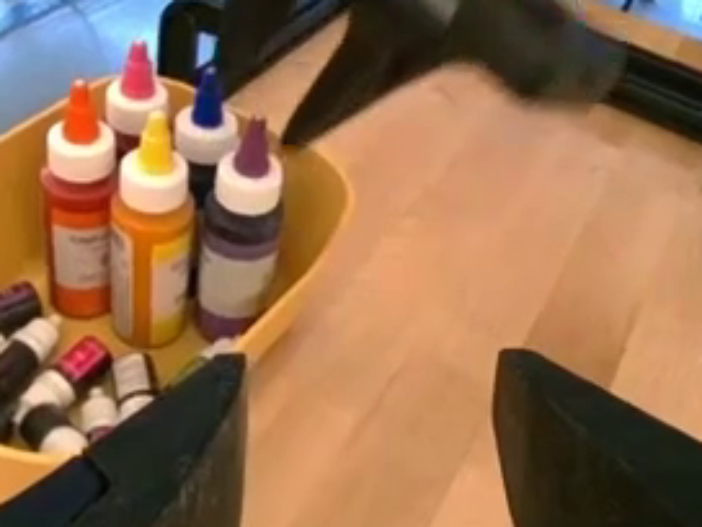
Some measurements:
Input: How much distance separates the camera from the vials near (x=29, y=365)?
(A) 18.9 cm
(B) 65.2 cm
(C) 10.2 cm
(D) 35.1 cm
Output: D
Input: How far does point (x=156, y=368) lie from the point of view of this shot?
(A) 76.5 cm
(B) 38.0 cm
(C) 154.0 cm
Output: B
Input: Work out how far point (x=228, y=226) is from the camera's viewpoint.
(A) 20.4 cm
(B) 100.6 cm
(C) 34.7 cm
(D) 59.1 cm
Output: C
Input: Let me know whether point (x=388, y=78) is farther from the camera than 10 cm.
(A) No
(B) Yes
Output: B
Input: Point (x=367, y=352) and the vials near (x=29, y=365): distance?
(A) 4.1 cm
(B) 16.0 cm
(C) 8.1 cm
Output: B
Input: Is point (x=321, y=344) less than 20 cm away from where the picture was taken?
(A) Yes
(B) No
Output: B
